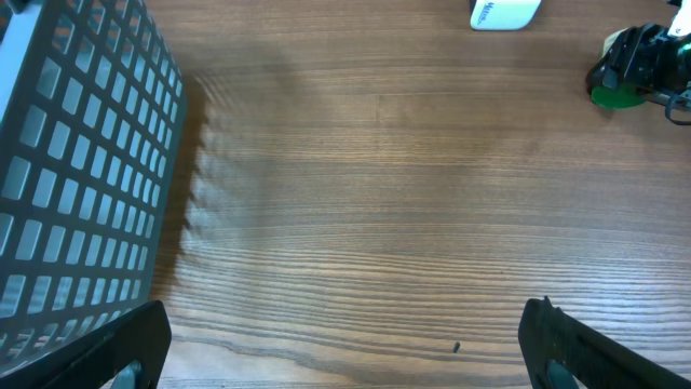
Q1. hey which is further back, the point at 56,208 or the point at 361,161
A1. The point at 361,161.

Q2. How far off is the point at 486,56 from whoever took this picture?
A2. 20.2 in.

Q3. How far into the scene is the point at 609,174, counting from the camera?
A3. 18.2 in.

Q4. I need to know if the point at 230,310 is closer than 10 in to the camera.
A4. No.

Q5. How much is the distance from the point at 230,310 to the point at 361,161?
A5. 9.8 in.

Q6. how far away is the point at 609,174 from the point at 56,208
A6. 23.6 in.

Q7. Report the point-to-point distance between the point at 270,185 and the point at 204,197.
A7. 3.4 in.

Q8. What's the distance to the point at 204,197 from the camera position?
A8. 18.1 in.

